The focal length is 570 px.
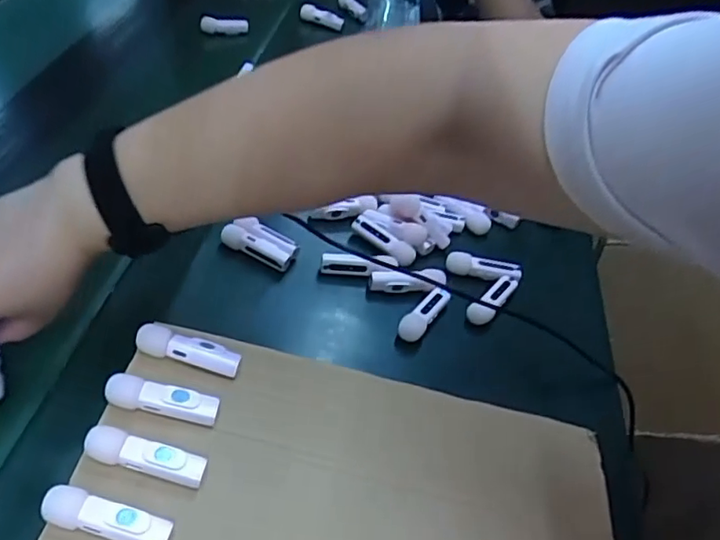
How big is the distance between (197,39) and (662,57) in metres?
0.711

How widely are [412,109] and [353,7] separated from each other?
66.8 centimetres

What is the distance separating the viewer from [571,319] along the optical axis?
48.5 centimetres

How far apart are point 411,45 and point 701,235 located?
0.153 metres

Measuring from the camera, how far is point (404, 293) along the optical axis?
1.625 ft

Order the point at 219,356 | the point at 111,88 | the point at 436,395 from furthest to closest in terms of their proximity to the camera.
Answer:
1. the point at 111,88
2. the point at 436,395
3. the point at 219,356

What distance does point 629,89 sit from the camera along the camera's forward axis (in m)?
0.250

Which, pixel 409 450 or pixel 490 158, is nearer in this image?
pixel 490 158

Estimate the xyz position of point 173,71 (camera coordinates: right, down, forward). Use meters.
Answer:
(-0.279, -0.291, 0.851)

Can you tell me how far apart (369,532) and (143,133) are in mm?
250

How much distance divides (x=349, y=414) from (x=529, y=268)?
9.88 inches

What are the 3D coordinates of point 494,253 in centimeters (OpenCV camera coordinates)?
(11.6, -1.2, 53.3)

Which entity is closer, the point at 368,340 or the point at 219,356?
the point at 219,356

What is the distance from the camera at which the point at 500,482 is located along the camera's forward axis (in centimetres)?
33.7

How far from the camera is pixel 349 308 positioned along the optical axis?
0.480m

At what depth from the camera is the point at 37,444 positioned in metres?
0.329

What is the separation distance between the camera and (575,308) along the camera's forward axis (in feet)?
1.605

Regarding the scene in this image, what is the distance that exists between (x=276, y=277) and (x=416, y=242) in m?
0.132

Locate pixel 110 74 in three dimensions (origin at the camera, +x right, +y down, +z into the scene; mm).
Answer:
(-368, -286, 832)

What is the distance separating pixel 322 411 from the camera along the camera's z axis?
1.120 ft

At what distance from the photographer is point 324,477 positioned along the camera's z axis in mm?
312

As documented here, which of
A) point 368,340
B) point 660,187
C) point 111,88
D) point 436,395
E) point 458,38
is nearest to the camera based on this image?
point 660,187

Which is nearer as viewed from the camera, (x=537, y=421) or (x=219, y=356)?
(x=219, y=356)
